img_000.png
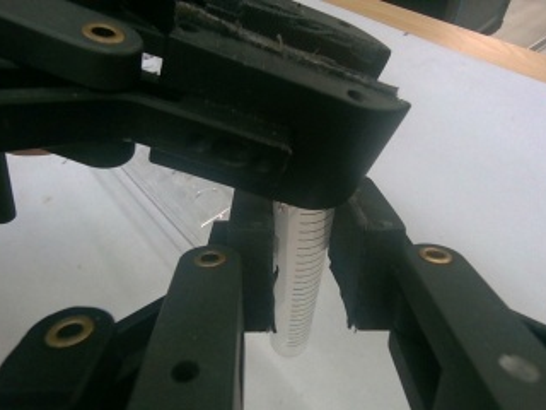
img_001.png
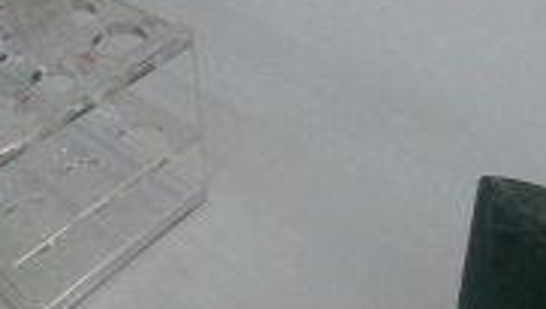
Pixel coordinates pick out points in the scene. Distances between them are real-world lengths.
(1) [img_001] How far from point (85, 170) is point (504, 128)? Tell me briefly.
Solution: Approximately 16.5 centimeters.
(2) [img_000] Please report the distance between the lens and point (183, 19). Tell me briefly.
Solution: 8.0 centimeters, roughly.
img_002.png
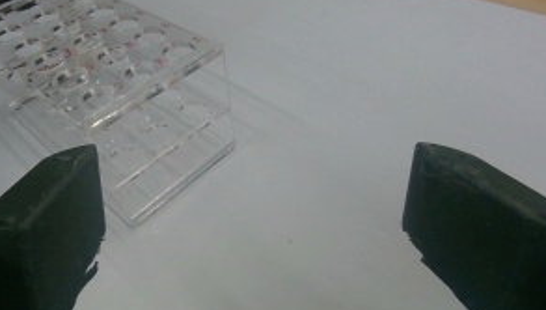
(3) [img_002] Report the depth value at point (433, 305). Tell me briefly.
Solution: 18.3 centimeters.
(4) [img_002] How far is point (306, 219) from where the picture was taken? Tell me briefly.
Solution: 21.4 centimeters from the camera.
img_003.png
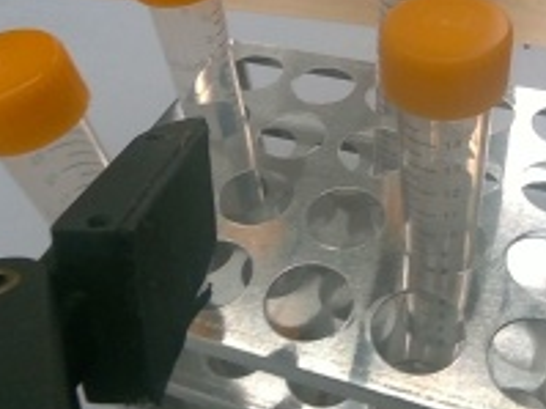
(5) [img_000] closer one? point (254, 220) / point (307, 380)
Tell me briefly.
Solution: Closer: point (254, 220)
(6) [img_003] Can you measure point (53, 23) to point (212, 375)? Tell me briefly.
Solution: It comes to 29.1 centimeters.
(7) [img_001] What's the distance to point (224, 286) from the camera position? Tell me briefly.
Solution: That's 21.6 centimeters.
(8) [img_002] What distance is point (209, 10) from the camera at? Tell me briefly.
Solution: About 36.9 centimeters.
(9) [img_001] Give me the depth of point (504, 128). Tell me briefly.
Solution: That's 27.6 centimeters.
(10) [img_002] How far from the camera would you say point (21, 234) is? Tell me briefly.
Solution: The depth is 6.0 centimeters.
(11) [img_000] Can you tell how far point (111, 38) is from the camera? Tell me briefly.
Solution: Close to 6.9 centimeters.
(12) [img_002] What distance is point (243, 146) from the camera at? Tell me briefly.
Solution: Depth: 25.1 centimeters.
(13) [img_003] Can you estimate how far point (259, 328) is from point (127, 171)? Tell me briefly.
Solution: 5.1 centimeters or so.
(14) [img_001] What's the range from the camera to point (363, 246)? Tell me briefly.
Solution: Depth: 23.0 centimeters.
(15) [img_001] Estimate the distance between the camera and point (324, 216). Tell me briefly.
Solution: Depth: 24.1 centimeters.
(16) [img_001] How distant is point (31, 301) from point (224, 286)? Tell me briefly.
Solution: It comes to 6.5 centimeters.
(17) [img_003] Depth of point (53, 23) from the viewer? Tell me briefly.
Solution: Around 36.9 centimeters.
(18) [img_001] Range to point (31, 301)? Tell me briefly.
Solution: The camera is 20.7 centimeters from point (31, 301).
